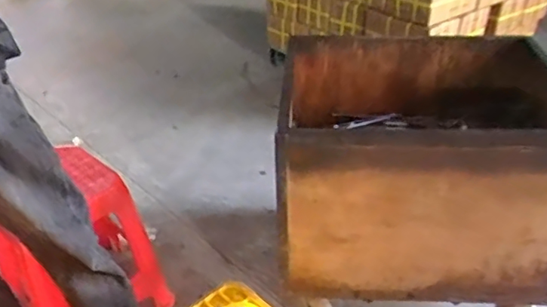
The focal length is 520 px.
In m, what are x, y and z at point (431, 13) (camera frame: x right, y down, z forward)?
(0.636, -0.563, 2.109)

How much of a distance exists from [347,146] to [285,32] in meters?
1.890

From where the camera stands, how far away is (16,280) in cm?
139.3

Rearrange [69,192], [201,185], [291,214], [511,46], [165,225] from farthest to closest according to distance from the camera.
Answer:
[201,185] > [165,225] > [511,46] > [291,214] > [69,192]

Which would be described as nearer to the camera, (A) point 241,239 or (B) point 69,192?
(B) point 69,192

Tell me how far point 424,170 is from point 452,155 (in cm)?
6.7

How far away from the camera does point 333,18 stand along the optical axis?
2490 mm

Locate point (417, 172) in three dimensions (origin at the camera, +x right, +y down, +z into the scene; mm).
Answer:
(303, 40, 1099)

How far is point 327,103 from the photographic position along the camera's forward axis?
1.745 meters

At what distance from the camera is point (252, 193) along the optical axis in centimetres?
209.9

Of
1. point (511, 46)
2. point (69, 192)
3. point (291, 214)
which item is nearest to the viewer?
point (69, 192)

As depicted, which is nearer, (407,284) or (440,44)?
(407,284)

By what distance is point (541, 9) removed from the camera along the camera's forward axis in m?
2.492

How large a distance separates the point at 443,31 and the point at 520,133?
128.7cm

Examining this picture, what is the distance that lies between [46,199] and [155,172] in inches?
47.41

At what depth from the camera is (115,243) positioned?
167.2cm

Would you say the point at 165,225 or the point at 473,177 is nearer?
the point at 473,177

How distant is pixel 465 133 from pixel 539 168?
17.5cm

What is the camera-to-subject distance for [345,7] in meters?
2.414

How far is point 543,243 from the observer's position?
117.3 centimetres

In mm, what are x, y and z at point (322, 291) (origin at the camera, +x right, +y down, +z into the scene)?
(126, 354, 1336)

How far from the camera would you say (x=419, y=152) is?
105.9 cm

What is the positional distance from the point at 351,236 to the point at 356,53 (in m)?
0.566
